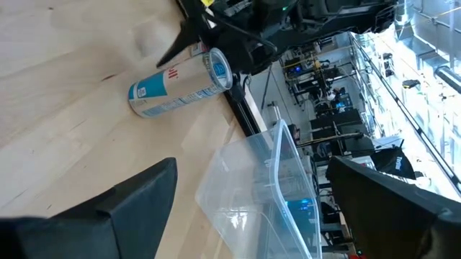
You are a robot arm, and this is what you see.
I need the approach-axis distance from the fingertips to the can seen at (x=197, y=78).
Answer: Close to 17.4 centimetres.
Looking at the wrist camera feed, what's the up/down separation between the can seen at (x=197, y=78) and the gripper's pointing line?
Answer: Looks like 1.5 centimetres up.
Lateral shift needed to align the end effector with the can seen at (x=197, y=78)?
Answer: Probably 4.6 centimetres left.
